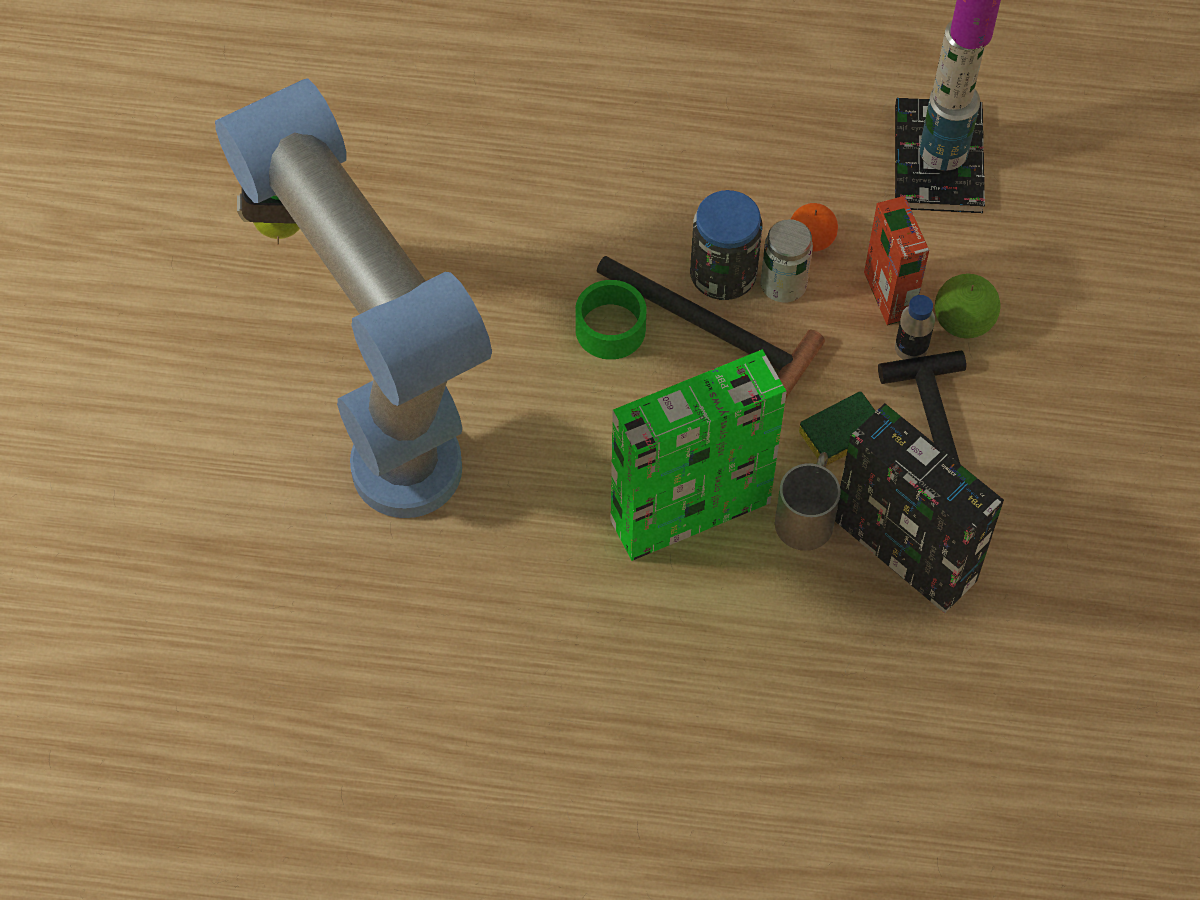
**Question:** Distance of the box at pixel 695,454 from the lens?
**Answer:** 2.83 m.

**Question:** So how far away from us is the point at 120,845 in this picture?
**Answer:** 2.83 m.

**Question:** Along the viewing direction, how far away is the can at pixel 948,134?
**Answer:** 3.19 m.

